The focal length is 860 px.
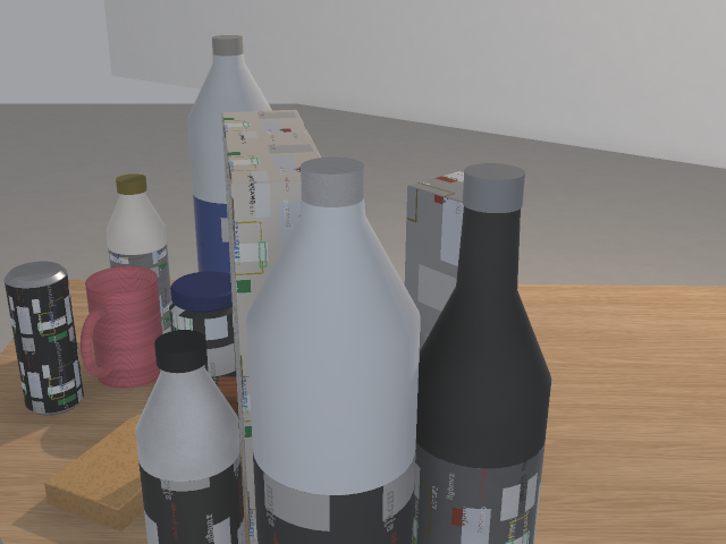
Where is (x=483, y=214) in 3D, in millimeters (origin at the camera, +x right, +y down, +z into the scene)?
(60, -28, 427)

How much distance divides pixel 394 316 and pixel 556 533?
0.31 metres

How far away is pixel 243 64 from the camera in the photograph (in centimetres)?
83.3

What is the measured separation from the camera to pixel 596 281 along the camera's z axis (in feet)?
8.68

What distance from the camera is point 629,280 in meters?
2.66

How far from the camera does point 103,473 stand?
2.158 feet

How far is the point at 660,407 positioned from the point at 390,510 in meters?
0.44

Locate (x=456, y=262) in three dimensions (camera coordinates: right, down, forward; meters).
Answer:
(0.079, -0.008, 0.729)

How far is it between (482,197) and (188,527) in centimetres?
26.6

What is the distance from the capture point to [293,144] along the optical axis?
54.2cm

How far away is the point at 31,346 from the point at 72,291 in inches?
11.67

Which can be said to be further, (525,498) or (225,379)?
(225,379)

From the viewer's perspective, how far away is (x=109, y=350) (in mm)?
802

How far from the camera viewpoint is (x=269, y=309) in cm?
40.9

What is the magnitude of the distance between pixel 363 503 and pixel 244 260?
149 millimetres

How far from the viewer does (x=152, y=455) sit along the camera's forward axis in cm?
49.7

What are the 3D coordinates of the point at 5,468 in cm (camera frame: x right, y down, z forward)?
(-29.6, 16.3, 69.5)

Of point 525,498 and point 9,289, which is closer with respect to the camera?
point 525,498

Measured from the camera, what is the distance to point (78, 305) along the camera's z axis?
3.247 feet

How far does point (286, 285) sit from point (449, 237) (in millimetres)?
342
